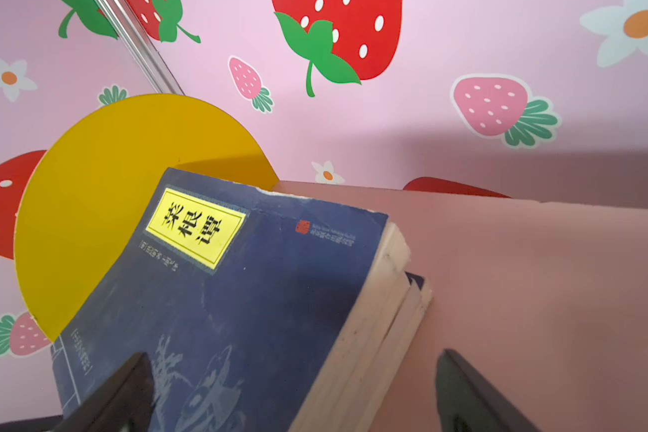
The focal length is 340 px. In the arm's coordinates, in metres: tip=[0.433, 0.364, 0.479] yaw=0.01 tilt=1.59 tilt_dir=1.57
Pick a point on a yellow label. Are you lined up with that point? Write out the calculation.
Yellow label: at (191, 222)
Spot straight below the gripper: (318, 416)
Error right in the image ~ -0.060 m
Error up in the image ~ 0.106 m
Image right, in the arm's axes = (cos(yaw), sin(yaw)) = (cos(0.01), sin(0.01)) = (1.000, 0.010)
Image up, in the arm's axes = (-sin(yaw), cos(yaw)) = (-0.010, 1.000)
Move = error right * image right + error up * image up = -0.060 * (1.000, 0.010) + 0.106 * (-0.010, 1.000) = (-0.061, 0.105) m
New position = tip + move = (0.433, 0.364) + (-0.061, 0.105) = (0.372, 0.469) m
Length of the move = sqrt((-0.061)**2 + 0.105**2) = 0.121 m
Lined up (within 0.02 m)? 0.121 >= 0.02, so no
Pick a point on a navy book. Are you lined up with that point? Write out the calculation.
Navy book: at (231, 286)
Spot straight below the gripper: (318, 416)
Error right in the image ~ -0.031 m
Error up in the image ~ 0.052 m
Image right, in the arm's axes = (cos(yaw), sin(yaw)) = (cos(0.01), sin(0.01)) = (1.000, 0.010)
Image up, in the arm's axes = (-sin(yaw), cos(yaw)) = (-0.010, 1.000)
Move = error right * image right + error up * image up = -0.031 * (1.000, 0.010) + 0.052 * (-0.010, 1.000) = (-0.032, 0.052) m
New position = tip + move = (0.433, 0.364) + (-0.032, 0.052) = (0.401, 0.416) m
Length of the move = sqrt((-0.032)**2 + 0.052**2) = 0.061 m
Lined up (within 0.02 m)? 0.061 >= 0.02, so no
